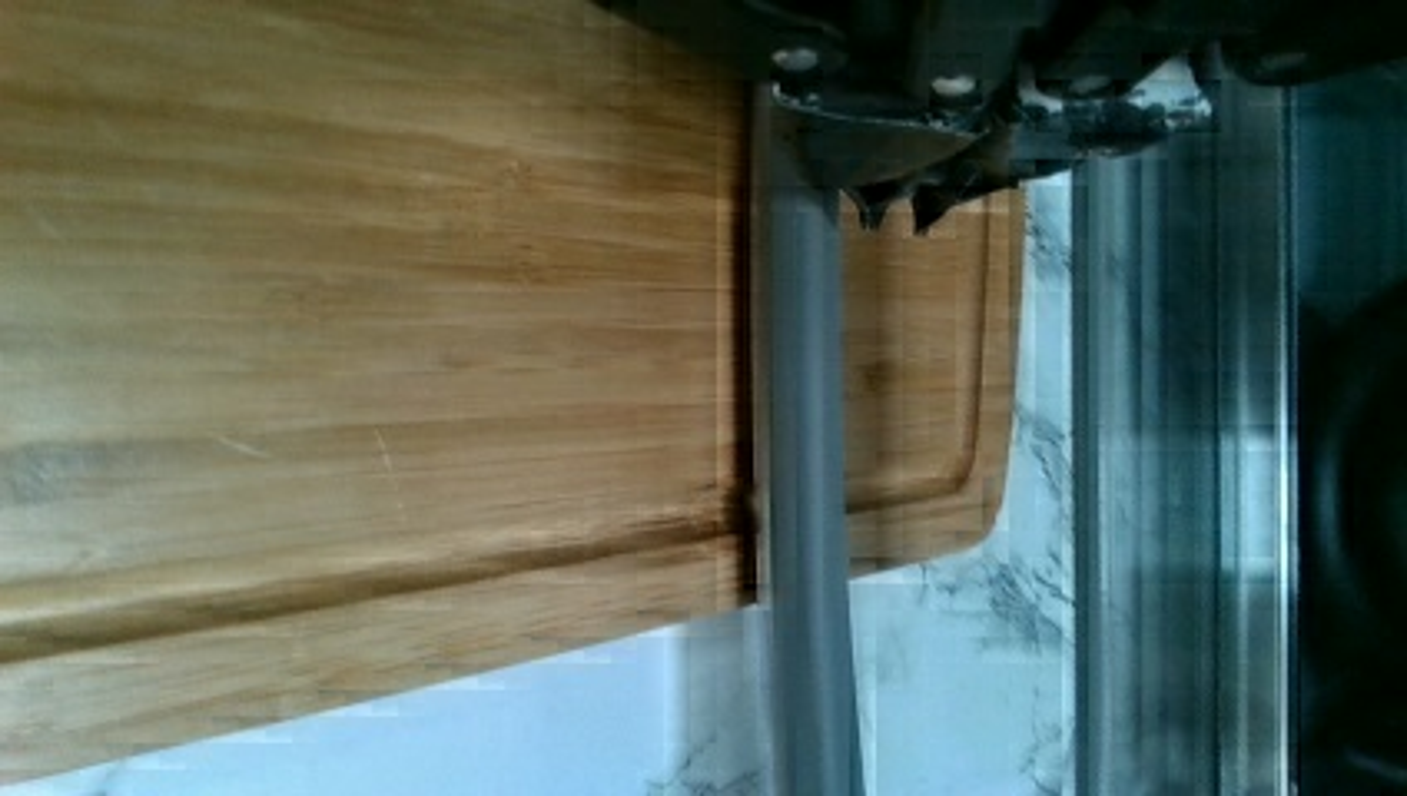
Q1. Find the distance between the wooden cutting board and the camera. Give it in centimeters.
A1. roughly 14.9 cm

